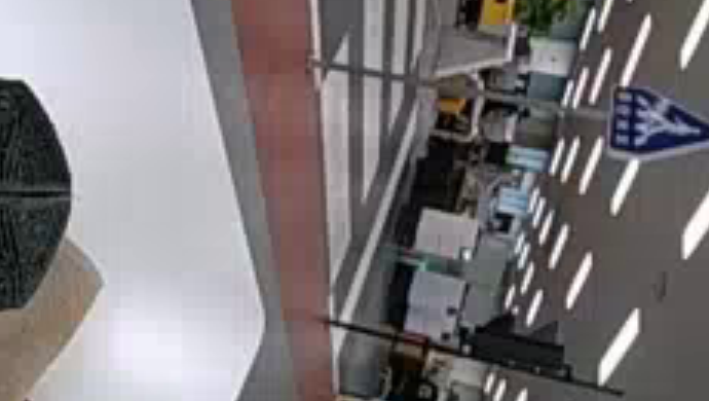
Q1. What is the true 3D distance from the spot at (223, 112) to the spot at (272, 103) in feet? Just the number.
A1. 1.9

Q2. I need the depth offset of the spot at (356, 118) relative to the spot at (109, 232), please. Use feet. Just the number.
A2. 14.6

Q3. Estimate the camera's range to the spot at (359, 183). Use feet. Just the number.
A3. 18.1

